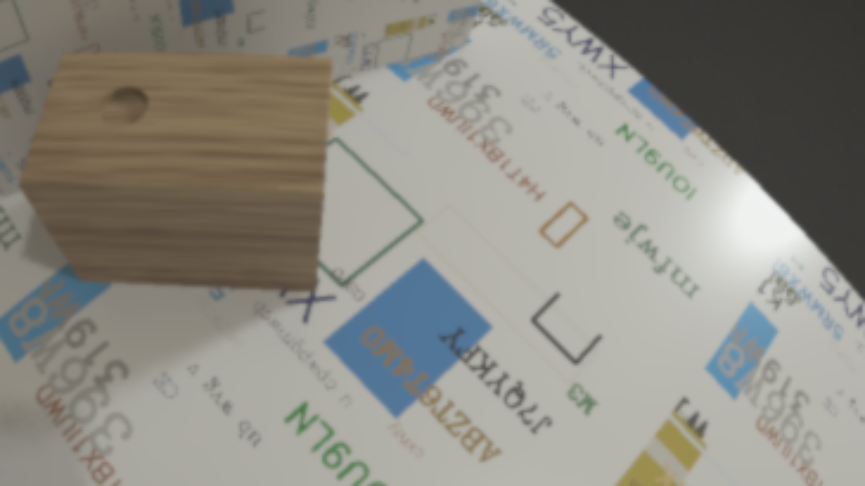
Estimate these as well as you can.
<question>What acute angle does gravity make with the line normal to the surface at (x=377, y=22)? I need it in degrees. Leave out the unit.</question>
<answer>90</answer>
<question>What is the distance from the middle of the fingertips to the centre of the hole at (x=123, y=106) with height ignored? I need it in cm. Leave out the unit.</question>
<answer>14</answer>
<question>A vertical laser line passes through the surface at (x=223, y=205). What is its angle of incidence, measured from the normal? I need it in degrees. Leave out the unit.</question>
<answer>90</answer>
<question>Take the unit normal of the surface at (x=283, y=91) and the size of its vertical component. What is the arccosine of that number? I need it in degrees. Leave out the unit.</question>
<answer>0</answer>
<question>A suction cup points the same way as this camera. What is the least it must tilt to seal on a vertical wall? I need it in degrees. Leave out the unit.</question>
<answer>60</answer>
